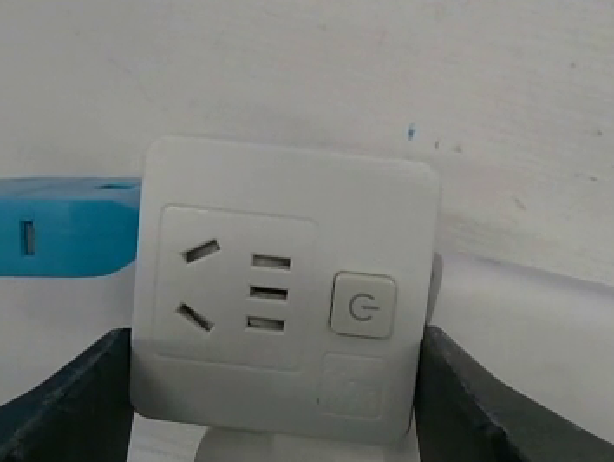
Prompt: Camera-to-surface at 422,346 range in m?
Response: Somewhere near 0.135 m.

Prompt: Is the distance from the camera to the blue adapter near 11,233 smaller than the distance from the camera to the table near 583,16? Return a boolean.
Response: True

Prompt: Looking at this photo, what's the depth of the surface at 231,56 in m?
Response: Depth: 0.260 m.

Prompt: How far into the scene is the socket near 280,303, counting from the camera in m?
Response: It's 0.130 m away.

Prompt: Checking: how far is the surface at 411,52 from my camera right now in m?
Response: Roughly 0.257 m from the viewpoint.

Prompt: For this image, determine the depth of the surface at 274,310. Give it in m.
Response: Roughly 0.130 m.

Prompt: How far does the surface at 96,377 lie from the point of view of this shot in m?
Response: 0.120 m, roughly.

